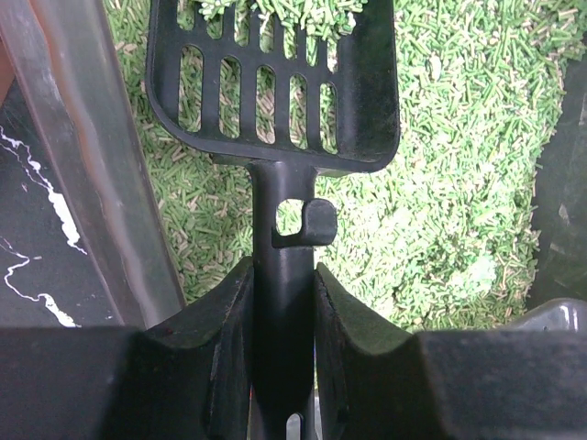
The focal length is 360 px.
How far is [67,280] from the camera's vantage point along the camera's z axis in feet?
0.61

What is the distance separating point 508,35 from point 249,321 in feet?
0.65

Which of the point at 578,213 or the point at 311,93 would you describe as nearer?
the point at 311,93

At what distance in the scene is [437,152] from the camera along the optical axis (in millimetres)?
203

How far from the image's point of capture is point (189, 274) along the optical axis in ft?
0.56

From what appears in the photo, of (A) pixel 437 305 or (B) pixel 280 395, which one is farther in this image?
(A) pixel 437 305

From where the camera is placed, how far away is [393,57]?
15.1 centimetres

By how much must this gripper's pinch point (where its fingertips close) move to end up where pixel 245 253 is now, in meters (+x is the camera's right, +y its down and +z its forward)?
(-0.020, -0.003, 0.040)

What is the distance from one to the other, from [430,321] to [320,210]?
16.2 cm

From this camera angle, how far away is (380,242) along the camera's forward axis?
8.18 inches

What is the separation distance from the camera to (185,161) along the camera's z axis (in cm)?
17.0

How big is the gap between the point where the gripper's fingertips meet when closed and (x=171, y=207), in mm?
60

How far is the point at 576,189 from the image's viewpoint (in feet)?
0.69

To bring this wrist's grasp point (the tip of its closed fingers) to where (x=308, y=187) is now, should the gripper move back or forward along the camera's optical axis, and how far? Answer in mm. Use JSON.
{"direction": "back", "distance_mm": 20}

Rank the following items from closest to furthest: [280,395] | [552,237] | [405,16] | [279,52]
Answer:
[280,395], [279,52], [405,16], [552,237]

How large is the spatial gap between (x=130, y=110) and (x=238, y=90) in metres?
0.08

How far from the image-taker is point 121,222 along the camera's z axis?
0.10m

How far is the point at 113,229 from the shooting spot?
0.10m

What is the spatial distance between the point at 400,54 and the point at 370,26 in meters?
0.03

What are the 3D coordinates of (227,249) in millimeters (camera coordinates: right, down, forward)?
(-30, 14, 183)

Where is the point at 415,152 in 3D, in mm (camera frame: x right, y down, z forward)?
(73, -40, 203)

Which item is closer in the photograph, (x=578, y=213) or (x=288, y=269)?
(x=288, y=269)

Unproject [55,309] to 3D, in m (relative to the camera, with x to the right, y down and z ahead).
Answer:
(-0.125, 0.047, 0.191)

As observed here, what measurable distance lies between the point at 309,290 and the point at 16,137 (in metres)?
0.15

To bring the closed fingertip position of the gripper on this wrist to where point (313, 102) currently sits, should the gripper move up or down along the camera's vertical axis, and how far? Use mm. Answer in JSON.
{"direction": "up", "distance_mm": 72}

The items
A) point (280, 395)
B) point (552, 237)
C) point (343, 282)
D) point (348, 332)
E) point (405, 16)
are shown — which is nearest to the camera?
point (348, 332)
